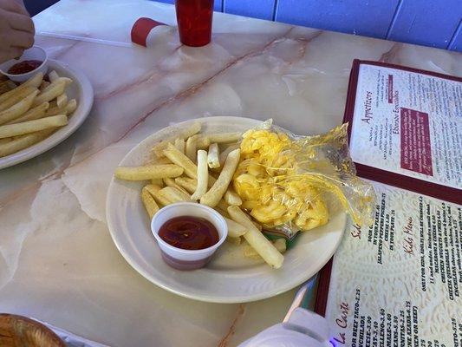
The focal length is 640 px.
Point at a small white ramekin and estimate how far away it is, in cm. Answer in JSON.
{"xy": [184, 254], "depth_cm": 56.0}
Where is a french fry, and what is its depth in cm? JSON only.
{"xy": [147, 172], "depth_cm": 63.9}
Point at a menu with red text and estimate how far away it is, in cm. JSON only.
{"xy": [407, 127], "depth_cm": 76.7}
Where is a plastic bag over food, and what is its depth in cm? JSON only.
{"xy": [298, 179], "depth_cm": 62.2}
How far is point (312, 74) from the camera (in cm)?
87.6
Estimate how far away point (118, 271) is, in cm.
59.6
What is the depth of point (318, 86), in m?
0.851
